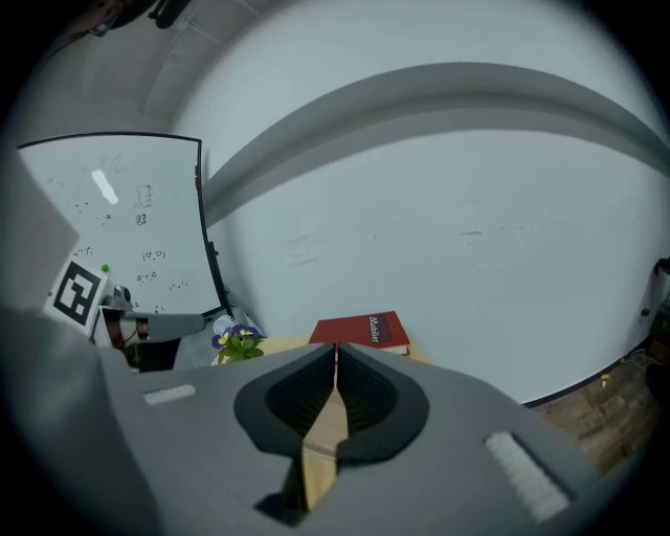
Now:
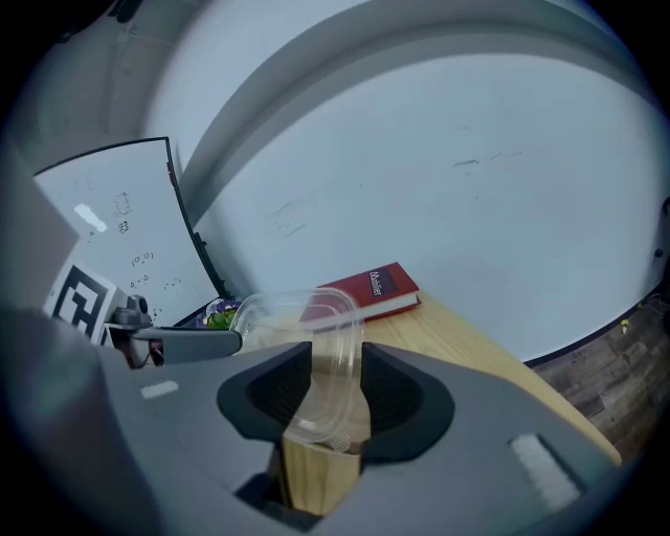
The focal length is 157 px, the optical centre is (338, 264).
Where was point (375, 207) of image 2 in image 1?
[383, 259]
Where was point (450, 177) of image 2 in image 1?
[453, 243]
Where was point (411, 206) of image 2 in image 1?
[415, 264]
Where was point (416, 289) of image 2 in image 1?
[407, 342]
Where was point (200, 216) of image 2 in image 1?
[216, 221]
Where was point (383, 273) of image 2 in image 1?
[381, 320]
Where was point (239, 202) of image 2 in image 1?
[257, 222]
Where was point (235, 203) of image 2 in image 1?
[253, 221]
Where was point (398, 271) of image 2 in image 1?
[394, 321]
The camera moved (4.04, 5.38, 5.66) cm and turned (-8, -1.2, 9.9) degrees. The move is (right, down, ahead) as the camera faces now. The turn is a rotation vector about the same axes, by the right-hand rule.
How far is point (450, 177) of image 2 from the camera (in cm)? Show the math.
Same point in image 1: (453, 243)
Lens distortion: too large to triangulate
Depth ≈ 34.1 cm
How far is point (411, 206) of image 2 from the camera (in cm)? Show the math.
Same point in image 1: (415, 264)
Lens distortion: too large to triangulate
Depth ≈ 41.1 cm
